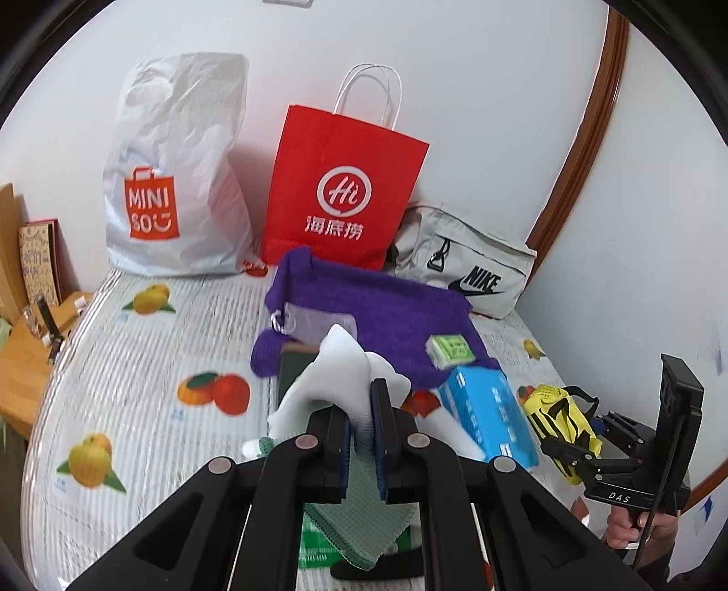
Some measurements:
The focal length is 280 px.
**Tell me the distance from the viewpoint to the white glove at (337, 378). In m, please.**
~0.109 m

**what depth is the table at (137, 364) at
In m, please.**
~0.247 m

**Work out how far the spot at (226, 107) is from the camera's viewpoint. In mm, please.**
~229 mm

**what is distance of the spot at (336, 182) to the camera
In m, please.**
~0.390 m

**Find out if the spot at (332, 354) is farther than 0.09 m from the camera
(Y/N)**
Y

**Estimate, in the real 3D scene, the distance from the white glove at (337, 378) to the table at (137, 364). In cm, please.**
~28.7 cm

